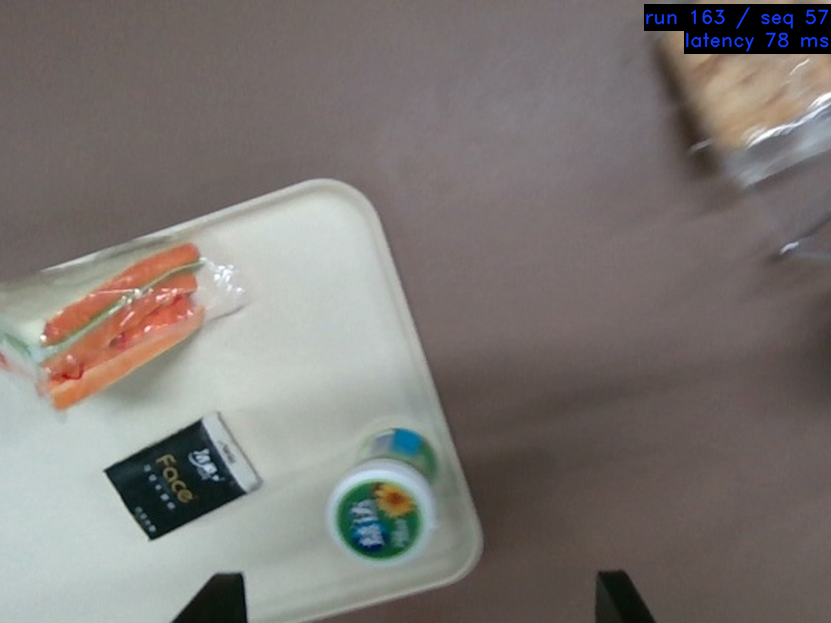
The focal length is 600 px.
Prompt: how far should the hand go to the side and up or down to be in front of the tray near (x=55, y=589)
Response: 10.8 inches to the left; 5.1 inches down

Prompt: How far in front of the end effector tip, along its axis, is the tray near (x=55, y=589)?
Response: 9.4 inches

